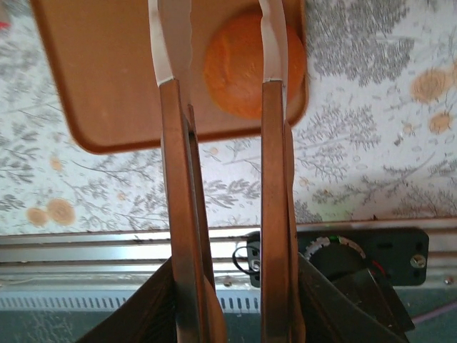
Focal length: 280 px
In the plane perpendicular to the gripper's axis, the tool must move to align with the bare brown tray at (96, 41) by 145 mm to the left and 66 mm up.
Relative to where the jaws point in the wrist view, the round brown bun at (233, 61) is 51 mm up.
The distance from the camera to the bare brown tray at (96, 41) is 292 mm.
